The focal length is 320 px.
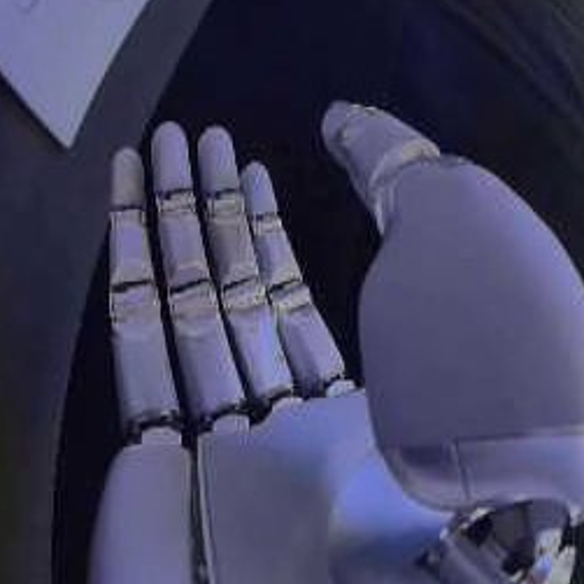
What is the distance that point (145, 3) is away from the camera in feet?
0.56

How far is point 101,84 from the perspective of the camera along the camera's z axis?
169mm

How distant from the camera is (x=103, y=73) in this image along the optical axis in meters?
0.17

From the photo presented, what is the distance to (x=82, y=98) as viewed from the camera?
15.7cm
